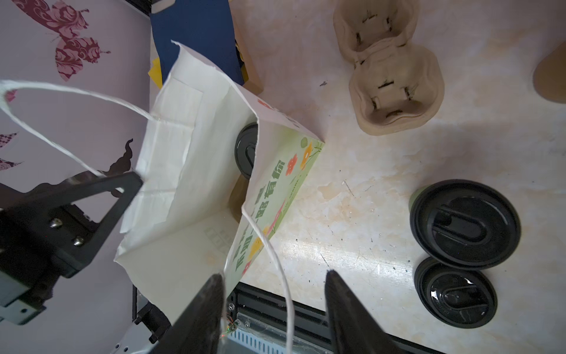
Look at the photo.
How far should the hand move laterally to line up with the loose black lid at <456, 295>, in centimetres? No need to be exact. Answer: 26 centimetres right
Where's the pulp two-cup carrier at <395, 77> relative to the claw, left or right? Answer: right
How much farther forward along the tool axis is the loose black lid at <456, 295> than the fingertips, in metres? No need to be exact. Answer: 0.11 metres
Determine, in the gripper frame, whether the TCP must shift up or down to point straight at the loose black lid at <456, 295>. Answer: down
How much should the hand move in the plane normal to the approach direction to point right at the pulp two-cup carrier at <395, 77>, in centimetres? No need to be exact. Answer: 19 centimetres right, 7 centimetres up
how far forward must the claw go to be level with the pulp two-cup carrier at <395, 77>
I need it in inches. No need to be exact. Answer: 10 inches
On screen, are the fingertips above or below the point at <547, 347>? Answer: above
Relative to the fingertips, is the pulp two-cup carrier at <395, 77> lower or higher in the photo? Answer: higher
